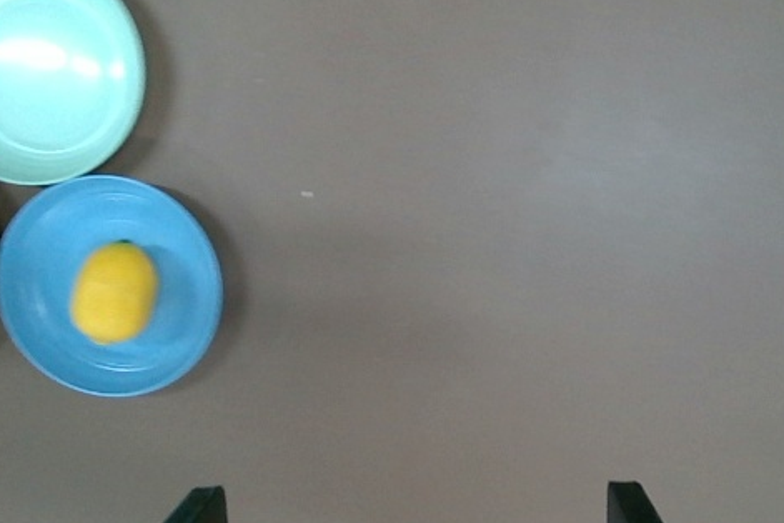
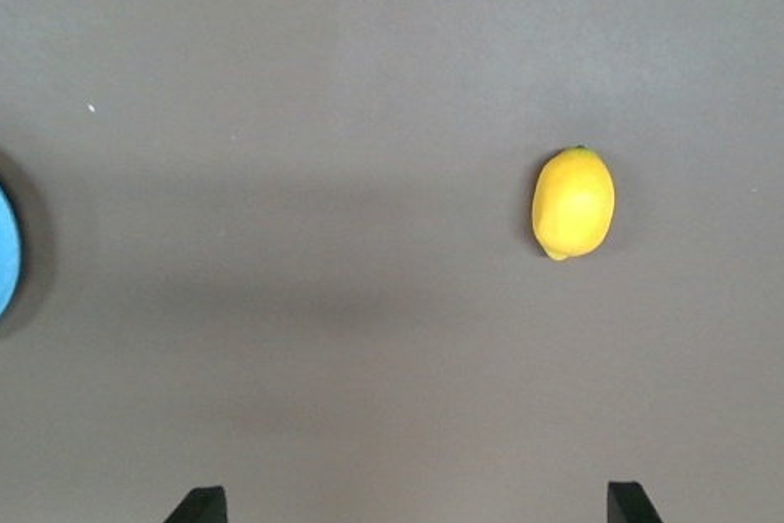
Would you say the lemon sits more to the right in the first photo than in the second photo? no
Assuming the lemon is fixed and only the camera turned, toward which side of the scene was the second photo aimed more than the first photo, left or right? left
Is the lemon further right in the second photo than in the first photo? yes
